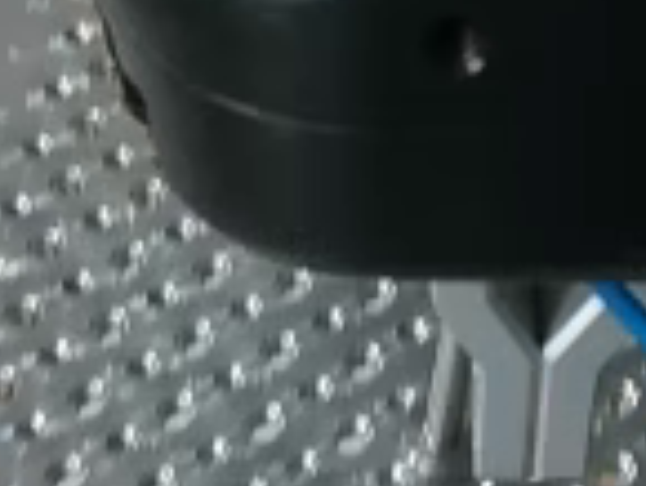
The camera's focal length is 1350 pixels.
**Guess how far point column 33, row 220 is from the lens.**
around 34 cm

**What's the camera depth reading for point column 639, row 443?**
around 30 cm

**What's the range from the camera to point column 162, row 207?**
around 34 cm

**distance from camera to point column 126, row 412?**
around 31 cm

